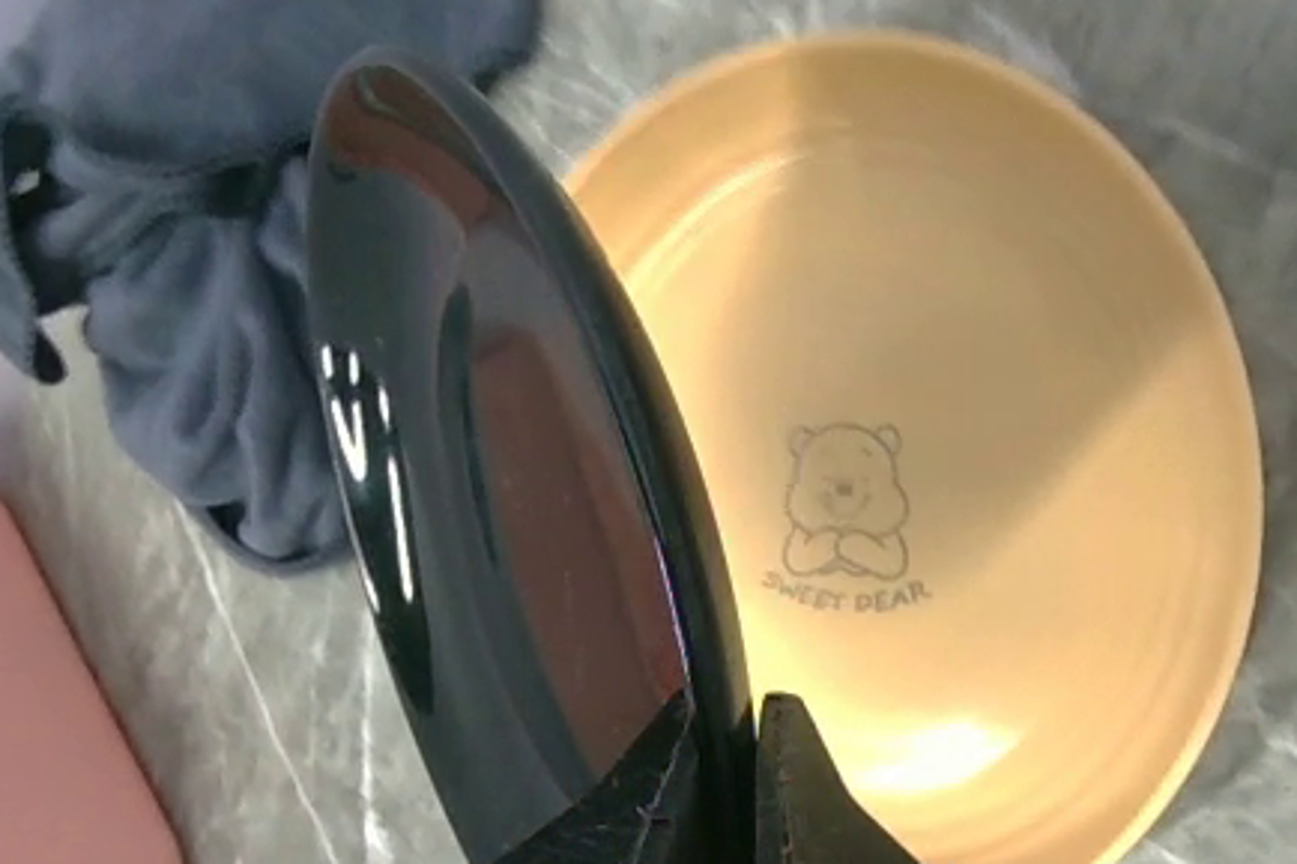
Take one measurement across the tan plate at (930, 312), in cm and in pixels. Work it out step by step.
Actual span ≈ 17.5 cm
Edges: (819, 39), (1121, 852)
Span in pixels = √((1121 − 819)² + (852 − 39)²) = 867 px
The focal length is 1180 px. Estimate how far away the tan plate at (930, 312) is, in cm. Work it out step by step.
Depth = focal length × actual span ÷ span in pixels = 1180 × 17.5 ÷ 867 = 23.8 cm
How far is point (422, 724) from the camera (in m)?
0.242
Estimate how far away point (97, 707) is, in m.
0.476
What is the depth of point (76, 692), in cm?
47.2
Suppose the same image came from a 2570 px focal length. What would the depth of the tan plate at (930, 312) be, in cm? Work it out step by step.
Depth = focal length × actual span ÷ span in pixels = 2570 × 17.5 ÷ 867 = 51.9 cm
